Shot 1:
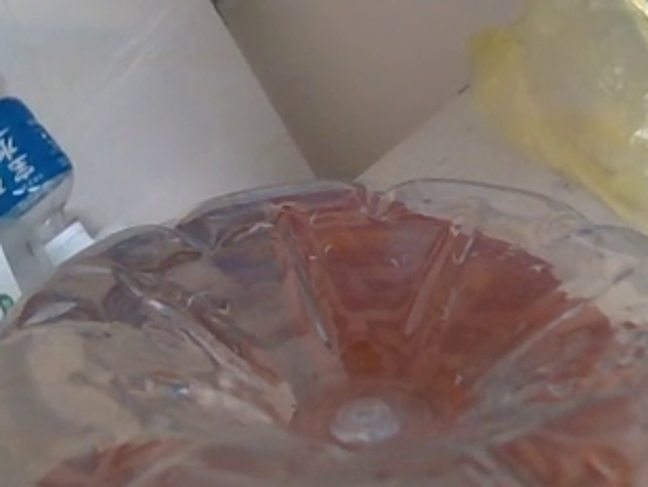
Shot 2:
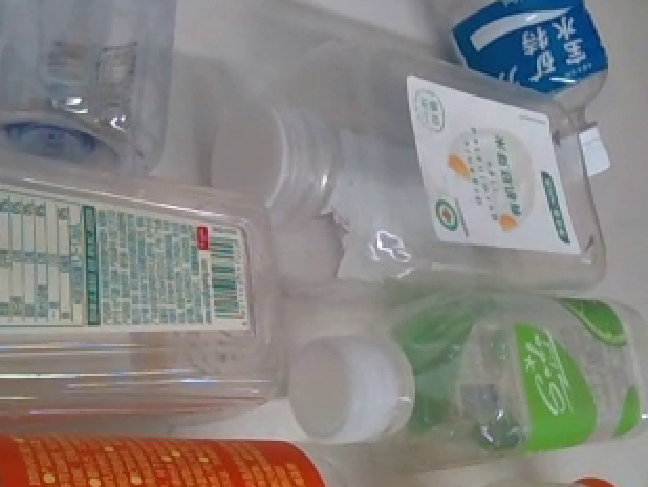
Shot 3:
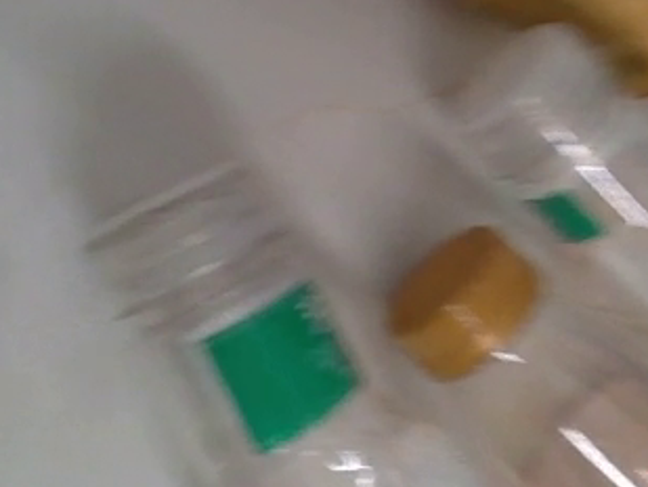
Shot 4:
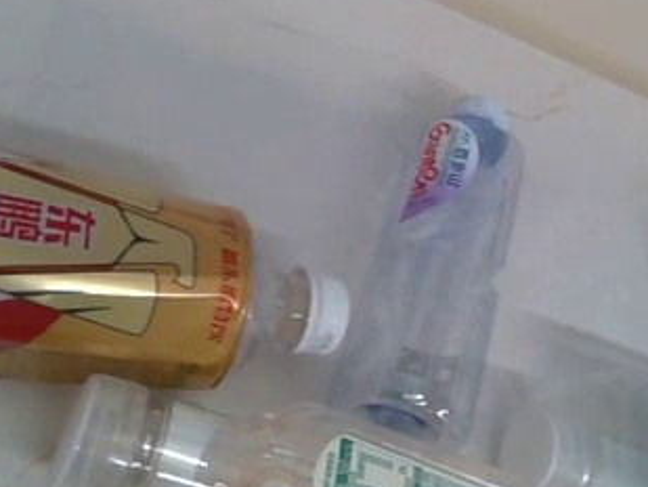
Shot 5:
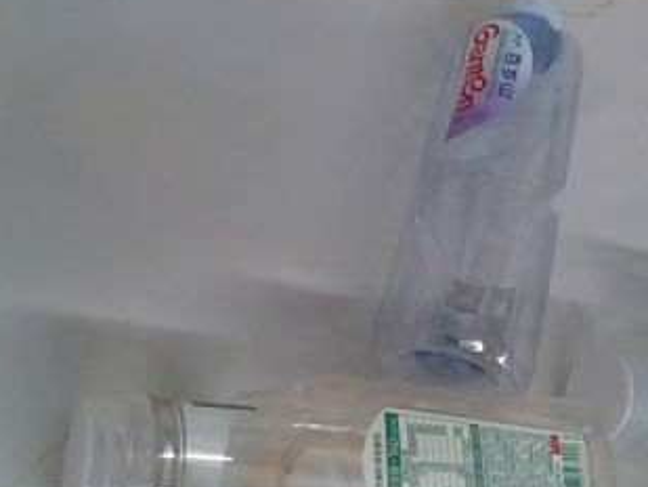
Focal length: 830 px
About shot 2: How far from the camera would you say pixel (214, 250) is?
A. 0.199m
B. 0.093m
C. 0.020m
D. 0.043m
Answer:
A
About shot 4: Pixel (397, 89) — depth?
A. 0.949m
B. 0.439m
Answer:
B
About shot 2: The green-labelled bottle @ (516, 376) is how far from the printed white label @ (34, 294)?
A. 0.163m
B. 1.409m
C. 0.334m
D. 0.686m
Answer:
A
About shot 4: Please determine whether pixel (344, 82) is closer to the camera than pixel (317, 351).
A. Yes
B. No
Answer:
B
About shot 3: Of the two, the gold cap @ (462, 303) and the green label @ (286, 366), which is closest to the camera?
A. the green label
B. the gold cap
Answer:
A
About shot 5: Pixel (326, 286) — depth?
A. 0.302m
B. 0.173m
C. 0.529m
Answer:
A
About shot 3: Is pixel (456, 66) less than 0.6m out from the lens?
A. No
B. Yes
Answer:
B
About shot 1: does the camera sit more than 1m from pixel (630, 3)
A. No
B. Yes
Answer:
A
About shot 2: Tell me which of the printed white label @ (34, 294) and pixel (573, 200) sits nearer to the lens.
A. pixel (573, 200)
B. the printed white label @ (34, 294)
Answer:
B
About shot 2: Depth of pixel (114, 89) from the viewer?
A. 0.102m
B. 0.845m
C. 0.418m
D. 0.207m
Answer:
D
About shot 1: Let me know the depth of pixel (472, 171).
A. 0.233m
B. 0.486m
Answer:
B
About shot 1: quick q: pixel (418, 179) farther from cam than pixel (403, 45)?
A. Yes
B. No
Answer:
B
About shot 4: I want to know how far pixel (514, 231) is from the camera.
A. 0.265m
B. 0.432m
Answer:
B
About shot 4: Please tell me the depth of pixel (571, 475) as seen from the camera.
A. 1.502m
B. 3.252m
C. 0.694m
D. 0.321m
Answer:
D
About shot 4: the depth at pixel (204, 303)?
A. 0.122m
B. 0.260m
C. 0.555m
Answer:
B
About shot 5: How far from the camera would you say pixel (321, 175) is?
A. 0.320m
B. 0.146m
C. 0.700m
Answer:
A
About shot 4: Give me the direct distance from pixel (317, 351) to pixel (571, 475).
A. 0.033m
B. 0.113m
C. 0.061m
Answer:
B
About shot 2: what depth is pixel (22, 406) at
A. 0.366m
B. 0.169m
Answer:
B
